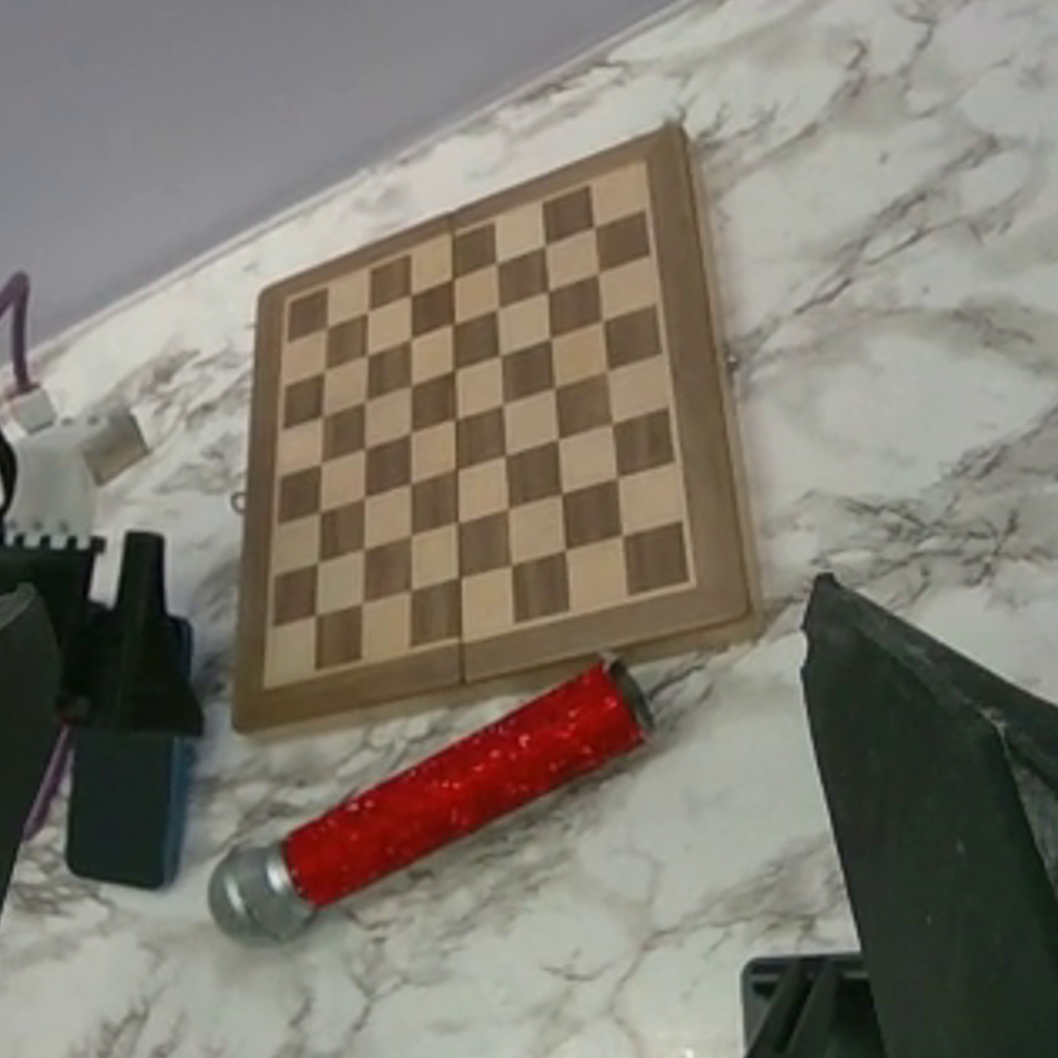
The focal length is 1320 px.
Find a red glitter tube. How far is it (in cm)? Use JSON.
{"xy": [584, 724], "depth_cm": 57.6}
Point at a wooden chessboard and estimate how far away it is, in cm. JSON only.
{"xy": [493, 493], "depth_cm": 66.9}
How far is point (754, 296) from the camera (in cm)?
67.1
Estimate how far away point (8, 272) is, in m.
0.92
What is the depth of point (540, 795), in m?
0.60
